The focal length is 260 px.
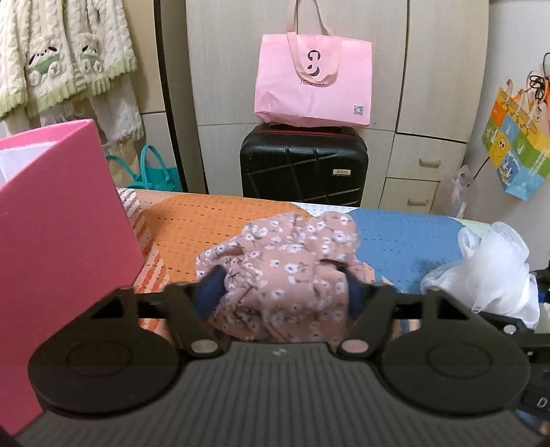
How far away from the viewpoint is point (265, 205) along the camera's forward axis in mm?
225

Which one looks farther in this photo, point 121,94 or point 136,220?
point 121,94

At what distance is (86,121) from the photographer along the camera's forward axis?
0.331 ft

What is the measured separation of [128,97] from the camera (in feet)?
2.742

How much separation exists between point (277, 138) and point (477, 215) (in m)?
0.784

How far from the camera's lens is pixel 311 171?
26.04 inches

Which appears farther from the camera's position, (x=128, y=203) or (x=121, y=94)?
(x=121, y=94)

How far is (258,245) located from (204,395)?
0.098 metres

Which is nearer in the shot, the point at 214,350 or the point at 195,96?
the point at 214,350

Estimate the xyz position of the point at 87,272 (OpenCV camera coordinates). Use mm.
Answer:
(-104, 33, 109)

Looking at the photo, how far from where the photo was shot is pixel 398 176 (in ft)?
2.993

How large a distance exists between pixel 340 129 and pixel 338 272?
65.8 cm

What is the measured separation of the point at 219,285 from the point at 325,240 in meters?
0.060

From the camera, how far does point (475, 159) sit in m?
0.762

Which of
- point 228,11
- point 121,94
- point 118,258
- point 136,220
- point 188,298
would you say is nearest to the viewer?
point 188,298

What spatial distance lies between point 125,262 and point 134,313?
0.304 ft

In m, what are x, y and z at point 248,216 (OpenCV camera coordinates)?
(-0.024, 0.003, 0.212)

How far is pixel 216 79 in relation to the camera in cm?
73.2

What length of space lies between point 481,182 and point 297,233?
3.152ft

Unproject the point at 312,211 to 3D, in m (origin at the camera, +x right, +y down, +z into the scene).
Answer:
(0.029, -0.001, 0.217)

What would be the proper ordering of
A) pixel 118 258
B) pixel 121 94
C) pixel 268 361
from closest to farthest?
pixel 268 361 → pixel 118 258 → pixel 121 94

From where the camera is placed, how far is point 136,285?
15.2 cm

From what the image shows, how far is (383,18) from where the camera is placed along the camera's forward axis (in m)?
0.564
